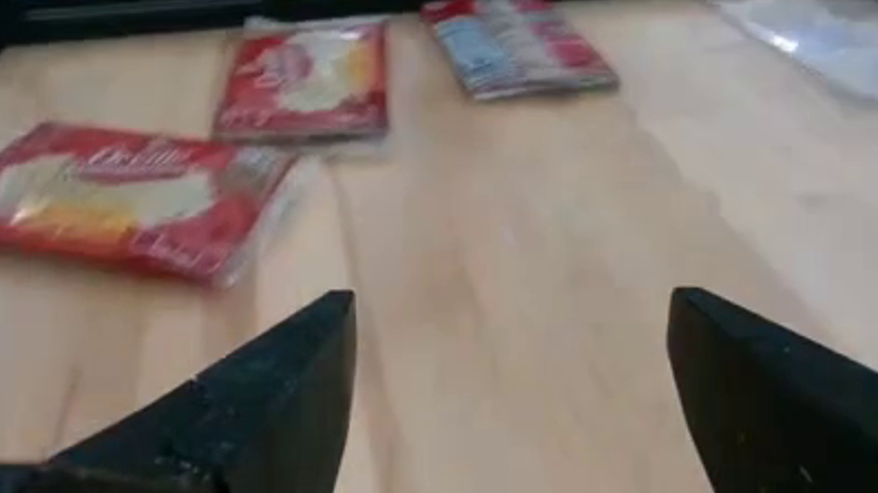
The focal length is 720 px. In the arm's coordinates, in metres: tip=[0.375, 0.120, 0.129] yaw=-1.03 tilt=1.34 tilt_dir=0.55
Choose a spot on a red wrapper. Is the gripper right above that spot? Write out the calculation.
Red wrapper: at (136, 200)
Going straight down, the gripper lands: below the image
Gap right in the image ≈ -0.165 m
Gap up in the image ≈ 0.203 m
Image right, in the arm's axes = (cos(yaw), sin(yaw)) = (cos(-1.03), sin(-1.03)) = (0.515, -0.857)
Image up, in the arm's axes = (-sin(yaw), cos(yaw)) = (0.857, 0.515)
Move = gap right × image right + gap up × image up = -0.165 × (0.515, -0.857) + 0.203 × (0.857, 0.515) = (0.089, 0.246) m
Goal = tip + move = (0.375, 0.120) + (0.089, 0.246) = (0.464, 0.366) m
Distance to move = √(0.089² + 0.246²) = 0.262 m
Lined up (within 0.02 m)? 0.262 ≥ 0.02, so no
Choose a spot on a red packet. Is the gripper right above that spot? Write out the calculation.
Red packet: at (308, 80)
Going straight down, the gripper lands: below the image
Gap right in the image ≈ -0.102 m
Gap up in the image ≈ 0.335 m
Image right, in the arm's axes = (cos(yaw), sin(yaw)) = (cos(-1.03), sin(-1.03)) = (0.515, -0.857)
Image up, in the arm's axes = (-sin(yaw), cos(yaw)) = (0.857, 0.515)
Move = gap right × image right + gap up × image up = -0.102 × (0.515, -0.857) + 0.335 × (0.857, 0.515) = (0.235, 0.260) m
Goal = tip + move = (0.375, 0.120) + (0.235, 0.260) = (0.610, 0.380) m
Distance to move = √(0.235² + 0.260²) = 0.350 m
Lined up (within 0.02 m)? 0.350 ≥ 0.02, so no
